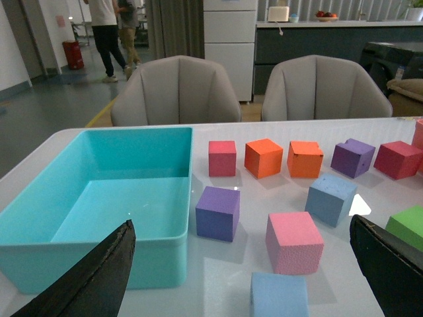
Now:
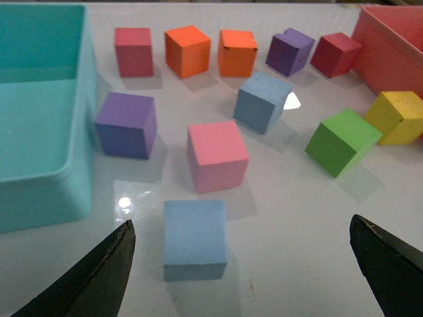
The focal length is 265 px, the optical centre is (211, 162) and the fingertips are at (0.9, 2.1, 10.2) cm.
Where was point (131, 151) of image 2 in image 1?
[220, 233]
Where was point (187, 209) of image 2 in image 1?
[272, 280]
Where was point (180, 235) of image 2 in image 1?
[267, 303]
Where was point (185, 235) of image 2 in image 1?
[271, 303]
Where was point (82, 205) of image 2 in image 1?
[182, 273]
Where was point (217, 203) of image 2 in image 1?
[298, 278]
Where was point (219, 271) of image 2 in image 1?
out of view
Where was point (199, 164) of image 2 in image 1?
[280, 245]
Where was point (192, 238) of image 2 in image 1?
[278, 305]
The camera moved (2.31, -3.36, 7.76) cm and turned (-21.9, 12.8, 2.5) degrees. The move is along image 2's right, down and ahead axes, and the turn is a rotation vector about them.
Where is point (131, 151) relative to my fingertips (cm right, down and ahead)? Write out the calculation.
Same point in image 1: (220, 233)
Lens distortion: small
With the camera's turn undone = (220, 233) rotated by (21.9, -12.8, -2.5) degrees = (161, 131)
Shift in x = 161 − 131 = 30 px
Pixels from centre = 161 − 211 = -50 px
Depth = (focal length × move right − pixels from centre × move ahead) ÷ shift = (265 × 2.31 − (-50) × 7.76) ÷ 30 = (612.15 − (-388)) ÷ 30 = 1000.15 ÷ 30 = 33.3 cm
Right of the camera = (x − centre x) × depth ÷ focal length = (131 − 211) × 33.3 ÷ 265 = -10.1 cm
Down from the camera = (y − centre y) × depth ÷ focal length = (151 − 162) × 33.3 ÷ 265 = -1.4 cm
Offset = (right, down, depth) − fingertips = (-10.1, -1.4, 33.3) − (0.9, 2.1, 10.2) = (-11.0, -3.5, 23.1) cm
If I closed now, would that point be between the fingertips? no
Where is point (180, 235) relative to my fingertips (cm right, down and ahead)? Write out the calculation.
Same point in image 1: (267, 303)
Lens distortion: small
With the camera's turn undone = (267, 303) rotated by (21.9, -12.8, -2.5) degrees = (207, 188)
Shift in y = 188 − 235 = -47 px
Pixels from centre = 188 − 162 = 26 px
Depth = (focal length × move down − pixels from centre × move ahead) ÷ shift = (265 × (-3.36) − 26 × 7.76) ÷ (-47) = (-890.4 − 201.76) ÷ (-47) = -1092.16 ÷ (-47) = 23.2 cm
Right of the camera = (x − centre x) × depth ÷ focal length = (180 − 211) × 23.2 ÷ 265 = -2.7 cm
Down from the camera = (y − centre y) × depth ÷ focal length = (235 − 162) × 23.2 ÷ 265 = 6.4 cm
Offset = (right, down, depth) − fingertips = (-2.7, 6.4, 23.2) − (0.9, 2.1, 10.2) = (-3.6, 4.3, 13.0) cm
If I closed now, would that point be between the fingertips? no
